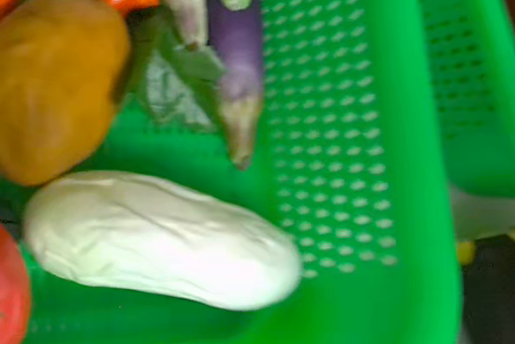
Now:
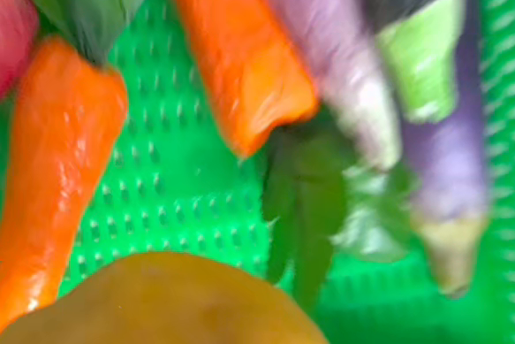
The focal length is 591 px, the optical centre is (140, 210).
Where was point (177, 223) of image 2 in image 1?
hidden
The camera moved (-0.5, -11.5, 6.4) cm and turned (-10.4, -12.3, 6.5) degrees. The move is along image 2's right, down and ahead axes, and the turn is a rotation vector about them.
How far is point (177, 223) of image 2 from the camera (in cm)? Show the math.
Match in image 1: hidden, so can't triangulate
Estimated depth ≈ 22.5 cm
